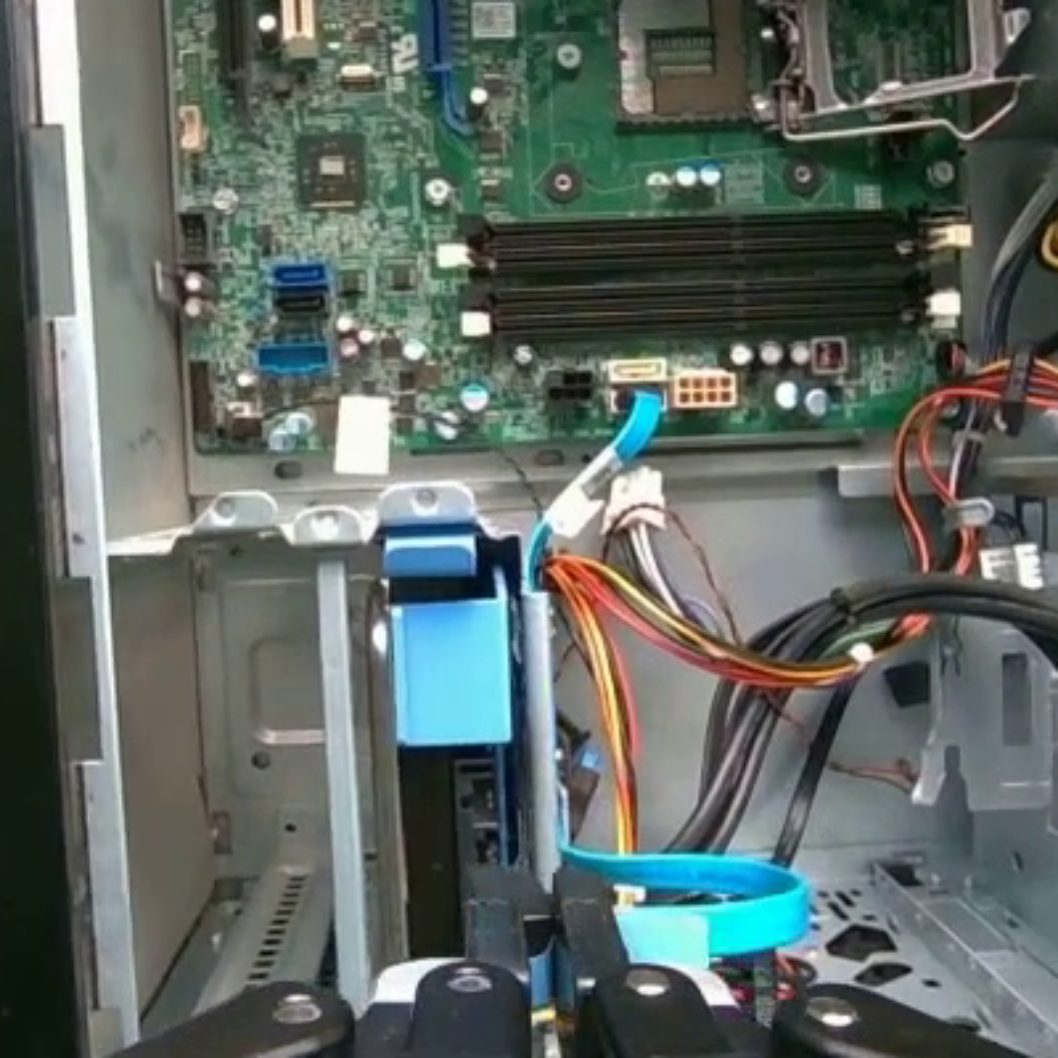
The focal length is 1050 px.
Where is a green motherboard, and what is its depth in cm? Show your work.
Location: (495, 194)
Edge pixels: (177, 166), (955, 154)
Apparent size = √((955 − 177)² + (166 − 154)²) = 778 px
Actual size ≈ 24.8 cm
Depth = focal length × actual size / apparent size = 1050 × 24.8 / 778 = 33.5 cm
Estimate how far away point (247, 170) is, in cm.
33.1
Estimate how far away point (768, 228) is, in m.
0.33
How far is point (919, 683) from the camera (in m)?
0.35
